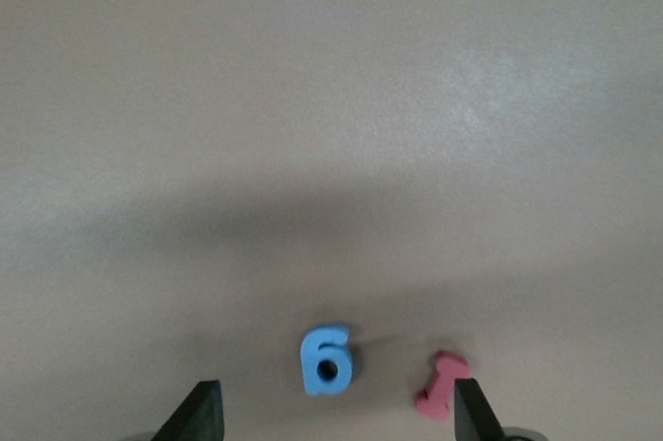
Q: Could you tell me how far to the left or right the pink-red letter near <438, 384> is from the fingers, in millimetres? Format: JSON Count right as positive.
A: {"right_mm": 46}
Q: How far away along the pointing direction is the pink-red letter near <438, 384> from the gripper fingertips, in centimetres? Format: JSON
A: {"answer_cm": 4.8}
